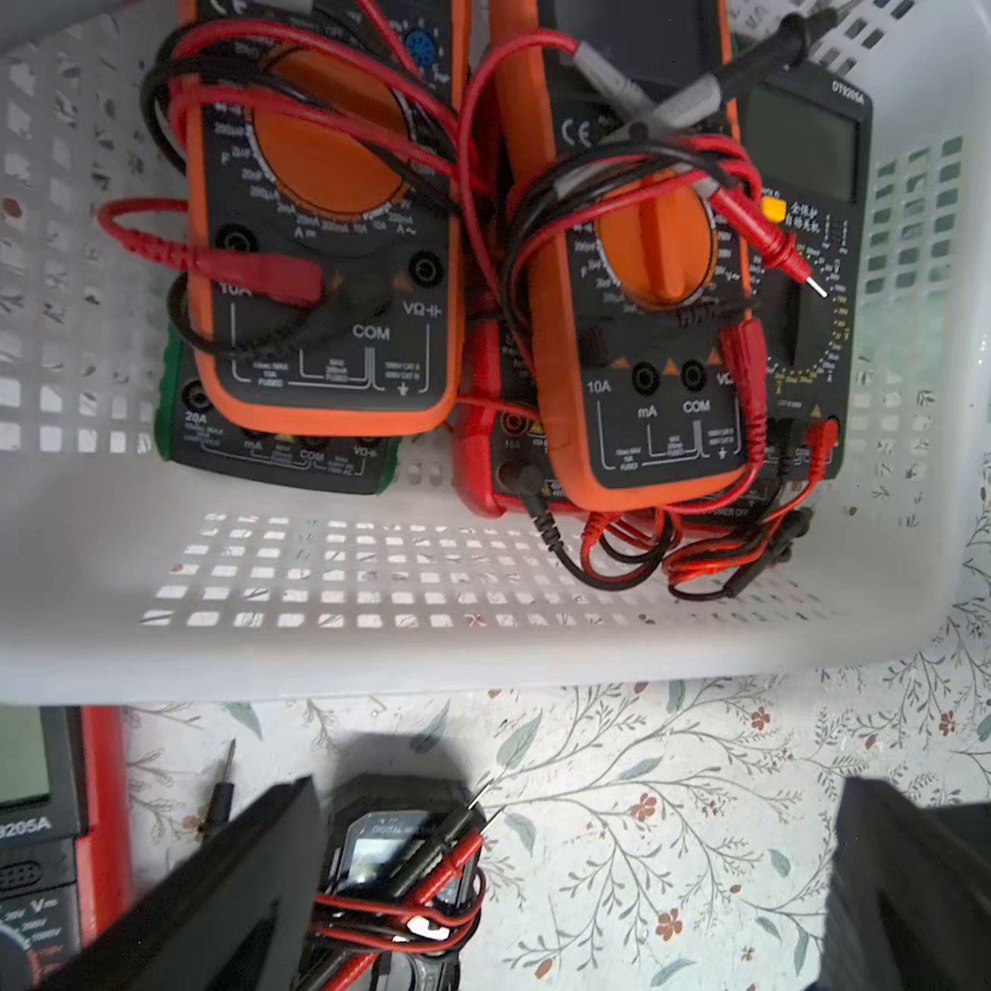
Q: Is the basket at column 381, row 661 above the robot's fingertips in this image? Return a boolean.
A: True
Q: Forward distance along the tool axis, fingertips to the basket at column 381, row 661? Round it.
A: 5 centimetres
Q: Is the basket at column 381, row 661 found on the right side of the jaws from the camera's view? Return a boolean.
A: False
